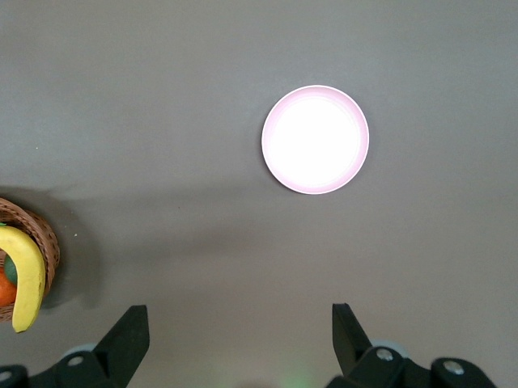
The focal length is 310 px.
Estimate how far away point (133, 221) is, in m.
0.615
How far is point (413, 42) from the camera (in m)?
0.563
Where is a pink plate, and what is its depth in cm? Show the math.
Position in the image: (315, 140)
Opposite edges: (276, 179), (354, 101)
Size in the image = sqrt((354 - 276)^2 + (179 - 101)^2) = 110 px
Physical size ≈ 20.1 cm
Distance = focal length * physical size / size in the image = 310 * 20.1 / 110 = 56.6 cm
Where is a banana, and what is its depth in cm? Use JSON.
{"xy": [26, 279], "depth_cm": 52.3}
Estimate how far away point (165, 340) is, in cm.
66.6
